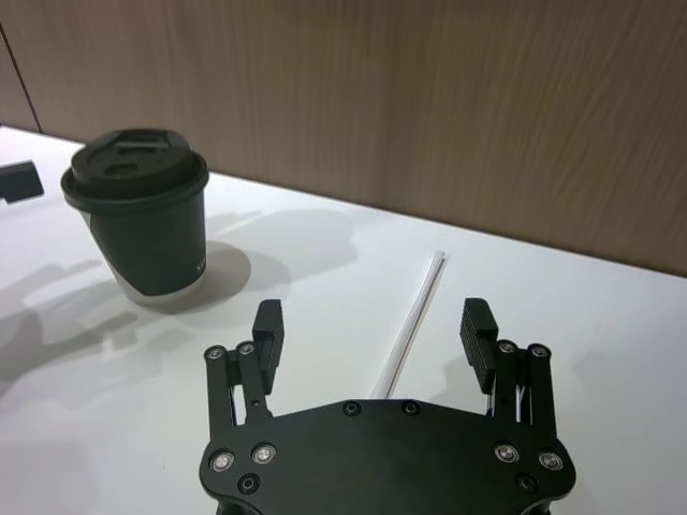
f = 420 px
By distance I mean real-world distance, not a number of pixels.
> Quick check: how far is the spot at [245, 306] from the spot at [235, 296]?
roughly 14 millimetres
> Estimate the depth separation of the spot at [433, 20] relative to the spot at [128, 177].
roughly 78 millimetres
> Need depth of the spot at [371, 240] from the camera.
roughly 399 millimetres
> Is the spot at [245, 306] more than 600 millimetres from where the picture was taken?
no
> What distance is there between the spot at [371, 240] and the spot at [373, 87]?
roughly 138 millimetres
> Estimate the camera's range to the spot at [566, 135].
roughly 340 millimetres
> what is distance of the spot at [235, 296] to the camera
roughly 331 millimetres
